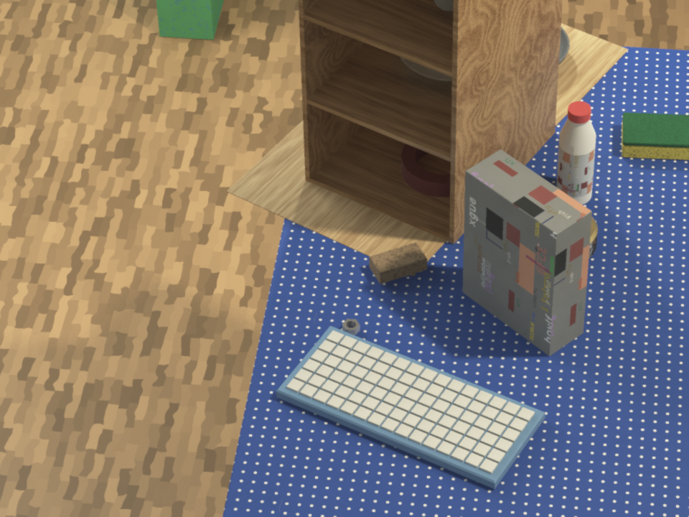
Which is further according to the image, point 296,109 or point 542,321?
point 296,109

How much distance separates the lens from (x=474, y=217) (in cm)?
289.8

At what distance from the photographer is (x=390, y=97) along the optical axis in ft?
10.048

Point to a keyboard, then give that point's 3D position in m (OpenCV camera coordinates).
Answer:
[412,406], at (0.082, 0.179, 2.839)

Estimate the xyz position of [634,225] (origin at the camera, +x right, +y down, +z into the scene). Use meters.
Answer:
(0.381, -0.043, 3.089)

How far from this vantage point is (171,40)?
4.913 metres

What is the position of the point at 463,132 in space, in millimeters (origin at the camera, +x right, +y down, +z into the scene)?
(150, -158, 2960)

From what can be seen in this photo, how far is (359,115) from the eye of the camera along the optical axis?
3037mm

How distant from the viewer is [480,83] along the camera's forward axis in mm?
2946

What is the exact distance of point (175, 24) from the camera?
4.890 metres

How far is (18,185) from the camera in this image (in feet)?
15.052

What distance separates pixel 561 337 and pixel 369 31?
44.9cm

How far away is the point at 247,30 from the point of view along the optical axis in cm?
493.3

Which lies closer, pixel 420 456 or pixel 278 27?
pixel 420 456

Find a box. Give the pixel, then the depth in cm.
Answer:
[525,251], 284.5 cm

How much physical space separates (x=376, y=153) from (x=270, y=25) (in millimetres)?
1797

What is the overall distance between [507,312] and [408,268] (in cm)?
15.4

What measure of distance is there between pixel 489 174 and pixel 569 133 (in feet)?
0.759

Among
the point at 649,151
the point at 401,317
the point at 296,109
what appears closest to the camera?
the point at 401,317
